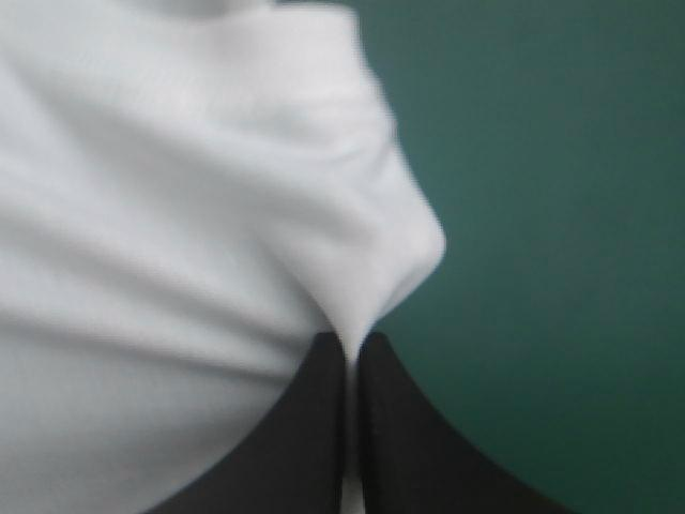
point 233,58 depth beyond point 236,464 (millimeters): 73
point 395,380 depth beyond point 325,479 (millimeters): 28
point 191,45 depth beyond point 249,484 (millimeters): 77
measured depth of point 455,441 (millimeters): 76
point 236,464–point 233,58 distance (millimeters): 107
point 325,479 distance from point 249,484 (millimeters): 9
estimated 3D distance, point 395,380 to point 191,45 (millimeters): 103
